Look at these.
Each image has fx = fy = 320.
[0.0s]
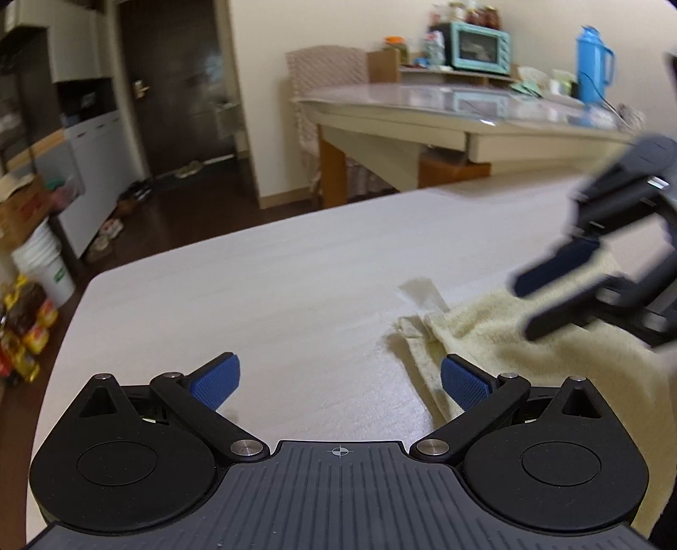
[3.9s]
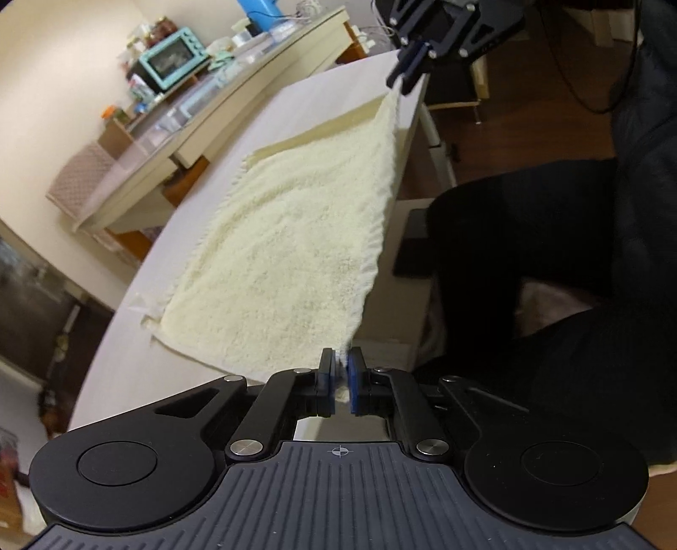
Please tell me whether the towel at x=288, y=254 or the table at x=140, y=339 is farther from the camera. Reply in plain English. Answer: The table.
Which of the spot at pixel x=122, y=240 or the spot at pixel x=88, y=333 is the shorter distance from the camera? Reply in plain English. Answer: Looks like the spot at pixel x=122, y=240.
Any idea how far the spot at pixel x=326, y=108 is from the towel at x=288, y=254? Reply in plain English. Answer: approx 287 mm
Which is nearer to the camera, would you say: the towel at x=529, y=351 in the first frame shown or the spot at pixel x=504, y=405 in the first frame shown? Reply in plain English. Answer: The spot at pixel x=504, y=405 in the first frame shown.
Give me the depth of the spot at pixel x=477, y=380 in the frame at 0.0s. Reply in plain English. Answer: Close to 104 mm.
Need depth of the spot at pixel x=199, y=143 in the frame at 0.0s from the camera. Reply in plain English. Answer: Close to 2747 mm.
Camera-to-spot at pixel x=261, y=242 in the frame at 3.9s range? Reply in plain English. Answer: Roughly 271 mm.
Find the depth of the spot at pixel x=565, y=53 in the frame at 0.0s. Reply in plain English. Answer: It's roughly 994 mm from the lens.
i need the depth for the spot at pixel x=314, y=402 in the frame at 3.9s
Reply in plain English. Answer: Somewhere near 97 mm.
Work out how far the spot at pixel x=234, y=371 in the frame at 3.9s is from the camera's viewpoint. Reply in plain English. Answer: 200 mm or so.
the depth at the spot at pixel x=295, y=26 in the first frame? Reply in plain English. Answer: About 1278 mm.
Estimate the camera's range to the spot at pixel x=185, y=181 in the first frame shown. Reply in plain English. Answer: Looks like 2595 mm.
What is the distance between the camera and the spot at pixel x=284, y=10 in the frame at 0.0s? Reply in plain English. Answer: Close to 1211 mm.
